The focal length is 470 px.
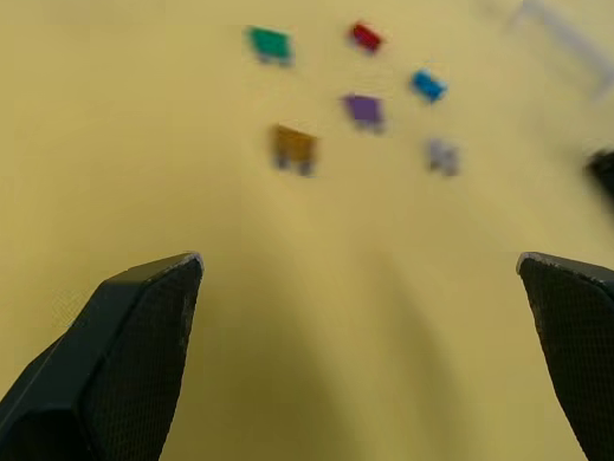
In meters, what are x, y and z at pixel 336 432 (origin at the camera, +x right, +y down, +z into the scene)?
(0.008, 0.058, 0.131)

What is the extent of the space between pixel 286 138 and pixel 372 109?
61 mm

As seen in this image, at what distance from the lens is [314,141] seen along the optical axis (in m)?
0.197

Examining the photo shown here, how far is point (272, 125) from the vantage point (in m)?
0.192

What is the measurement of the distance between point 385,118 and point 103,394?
0.198m

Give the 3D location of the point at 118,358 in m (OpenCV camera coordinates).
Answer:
(-0.026, 0.018, 0.063)

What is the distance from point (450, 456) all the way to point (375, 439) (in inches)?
1.03

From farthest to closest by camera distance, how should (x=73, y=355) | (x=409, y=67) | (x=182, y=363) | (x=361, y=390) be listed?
(x=409, y=67) → (x=361, y=390) → (x=182, y=363) → (x=73, y=355)

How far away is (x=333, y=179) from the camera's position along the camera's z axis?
19.0cm

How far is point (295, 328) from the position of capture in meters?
0.143

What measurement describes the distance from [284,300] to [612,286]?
3.74 inches

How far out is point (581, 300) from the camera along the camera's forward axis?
77mm

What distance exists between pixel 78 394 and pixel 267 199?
11.9 cm

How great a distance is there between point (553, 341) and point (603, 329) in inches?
0.67

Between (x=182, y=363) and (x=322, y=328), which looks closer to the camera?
(x=182, y=363)

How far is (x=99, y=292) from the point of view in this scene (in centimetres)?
7.2

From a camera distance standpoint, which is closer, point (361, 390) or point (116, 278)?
point (116, 278)

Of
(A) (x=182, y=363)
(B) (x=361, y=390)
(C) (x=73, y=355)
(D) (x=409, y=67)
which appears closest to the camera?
(C) (x=73, y=355)

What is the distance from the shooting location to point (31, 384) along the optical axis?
58 mm

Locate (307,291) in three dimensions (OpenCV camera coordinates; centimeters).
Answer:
(0.0, 2.0, 15.4)

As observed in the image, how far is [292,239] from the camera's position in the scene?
16.4 cm

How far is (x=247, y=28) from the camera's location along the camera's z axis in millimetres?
221

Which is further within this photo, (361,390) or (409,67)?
(409,67)
